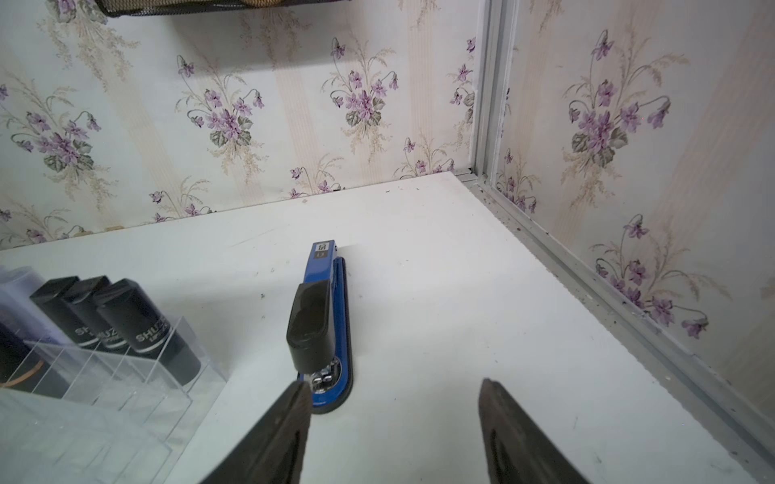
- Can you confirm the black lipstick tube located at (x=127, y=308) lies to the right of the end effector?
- no
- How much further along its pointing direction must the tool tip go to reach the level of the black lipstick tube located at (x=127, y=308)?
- approx. 5.7 cm
